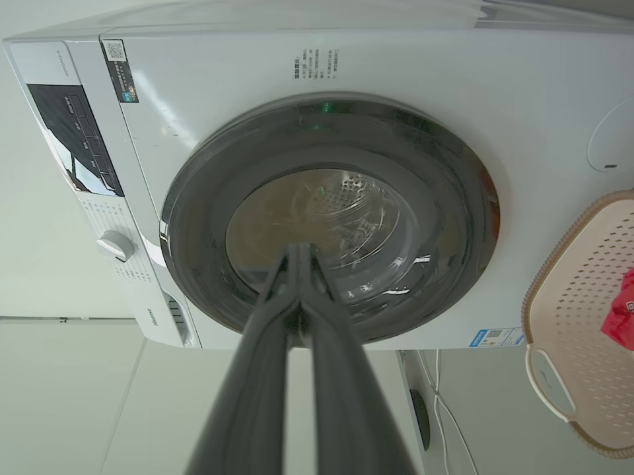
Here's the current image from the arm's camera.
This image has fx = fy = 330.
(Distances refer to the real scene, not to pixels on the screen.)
The spot at pixel [104, 204] and the spot at pixel [26, 222] are 51 inches apart.
In camera coordinates, the spot at pixel [79, 436] has a depth of 49 inches.
From where the picture was taken, the spot at pixel [520, 413] is about 31 inches away.
The distance of the spot at pixel [400, 386] from the spot at pixel [604, 278] is about 40 inches.
The camera sees the spot at pixel [596, 153] at a depth of 17 inches.
Along the camera's viewing axis, the spot at pixel [26, 222] is 52 inches out.
Measured from the camera, the spot at pixel [104, 204] is 18 inches away.
The offset in depth of the spot at pixel [400, 386] relative to the spot at pixel [604, 278] is 34 inches.
